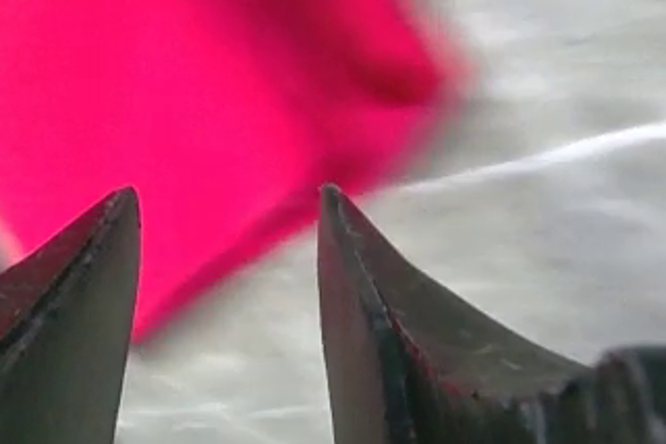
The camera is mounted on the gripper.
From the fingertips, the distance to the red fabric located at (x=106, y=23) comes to 17.8 centimetres.
